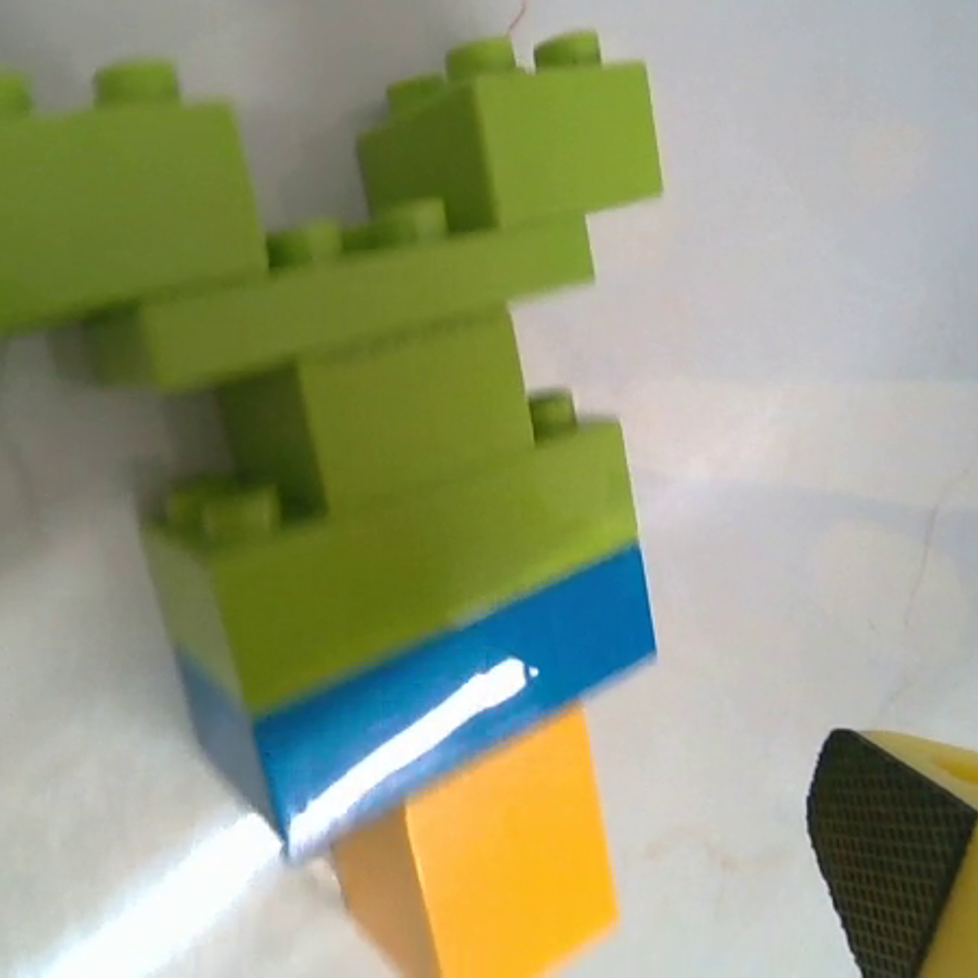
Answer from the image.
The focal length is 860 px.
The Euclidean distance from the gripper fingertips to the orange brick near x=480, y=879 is 34 mm.
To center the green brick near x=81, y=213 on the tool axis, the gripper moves 33 mm to the left and 57 mm up.
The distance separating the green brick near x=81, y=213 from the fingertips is 68 mm.
